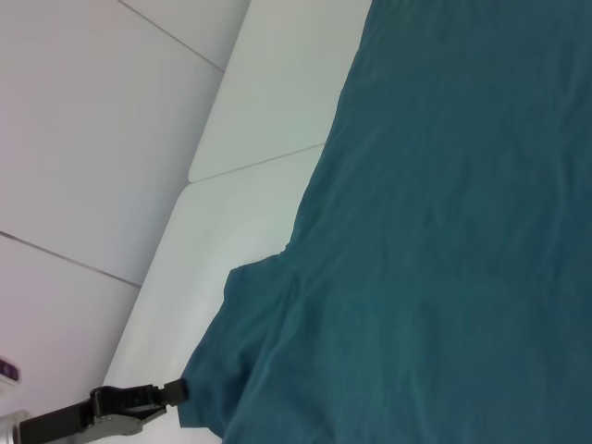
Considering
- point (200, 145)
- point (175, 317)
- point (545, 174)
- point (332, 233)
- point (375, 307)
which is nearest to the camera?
point (545, 174)

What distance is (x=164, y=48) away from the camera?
0.884 metres

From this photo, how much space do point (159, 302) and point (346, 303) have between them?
382 millimetres

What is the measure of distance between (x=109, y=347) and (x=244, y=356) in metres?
0.373

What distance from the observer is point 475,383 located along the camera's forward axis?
0.335 meters

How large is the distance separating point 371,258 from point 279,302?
0.353 feet

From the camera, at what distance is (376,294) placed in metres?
0.430

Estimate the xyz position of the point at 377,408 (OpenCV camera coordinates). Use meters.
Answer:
(0.052, 0.125, 0.383)

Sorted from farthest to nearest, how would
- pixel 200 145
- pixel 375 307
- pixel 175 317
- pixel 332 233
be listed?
pixel 200 145 → pixel 175 317 → pixel 332 233 → pixel 375 307

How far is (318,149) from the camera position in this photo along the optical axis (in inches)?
23.60

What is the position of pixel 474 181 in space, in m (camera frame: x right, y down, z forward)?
(0.124, -0.030, 0.404)

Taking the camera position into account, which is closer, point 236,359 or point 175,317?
point 236,359

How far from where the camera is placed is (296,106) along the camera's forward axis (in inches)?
26.80

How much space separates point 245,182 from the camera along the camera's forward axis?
2.306 feet

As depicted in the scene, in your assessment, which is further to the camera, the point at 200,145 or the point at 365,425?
the point at 200,145

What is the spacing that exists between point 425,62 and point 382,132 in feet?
0.240

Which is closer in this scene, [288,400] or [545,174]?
[545,174]

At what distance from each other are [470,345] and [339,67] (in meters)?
0.389

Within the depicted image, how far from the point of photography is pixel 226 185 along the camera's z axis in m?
0.746

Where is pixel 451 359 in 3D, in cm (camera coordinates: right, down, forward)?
(9.5, 8.5, 35.5)

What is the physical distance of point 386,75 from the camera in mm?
549

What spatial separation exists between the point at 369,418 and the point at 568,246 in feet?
0.562

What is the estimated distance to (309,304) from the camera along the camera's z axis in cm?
48.2
